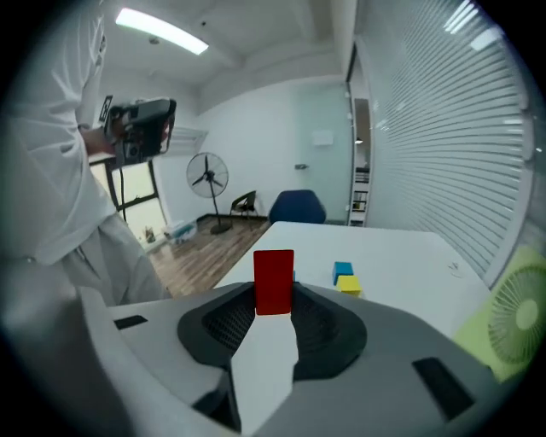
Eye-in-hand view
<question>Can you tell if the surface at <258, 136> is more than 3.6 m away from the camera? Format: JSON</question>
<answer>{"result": false}</answer>
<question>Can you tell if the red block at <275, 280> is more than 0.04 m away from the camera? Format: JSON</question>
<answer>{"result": true}</answer>
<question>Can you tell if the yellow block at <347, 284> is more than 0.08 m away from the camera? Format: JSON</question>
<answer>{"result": true}</answer>
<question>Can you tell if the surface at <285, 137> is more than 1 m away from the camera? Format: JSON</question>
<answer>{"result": true}</answer>
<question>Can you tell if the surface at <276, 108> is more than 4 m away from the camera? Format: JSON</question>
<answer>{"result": false}</answer>
